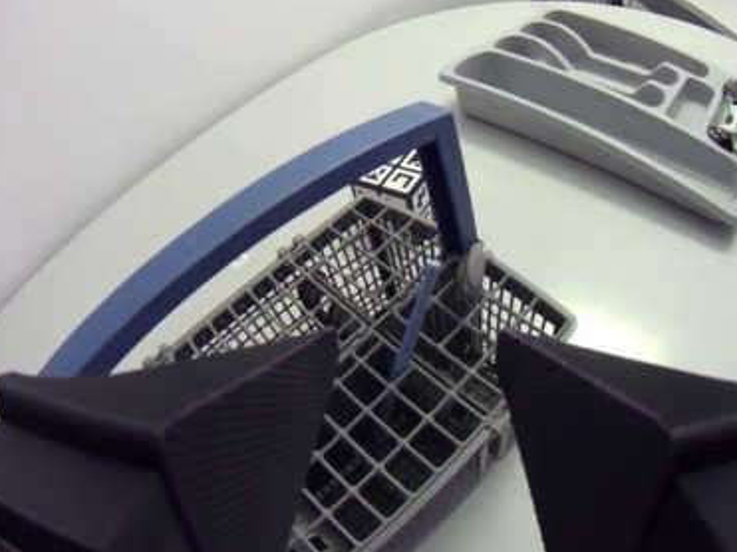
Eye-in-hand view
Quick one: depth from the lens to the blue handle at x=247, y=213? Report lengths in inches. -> 5.0 in
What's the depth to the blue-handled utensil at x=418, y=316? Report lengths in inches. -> 6.6 in
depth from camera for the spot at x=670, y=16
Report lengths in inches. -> 31.6 in
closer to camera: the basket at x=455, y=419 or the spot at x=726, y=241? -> the basket at x=455, y=419
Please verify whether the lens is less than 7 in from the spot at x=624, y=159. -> no
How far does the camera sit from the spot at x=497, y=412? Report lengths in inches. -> 6.8 in
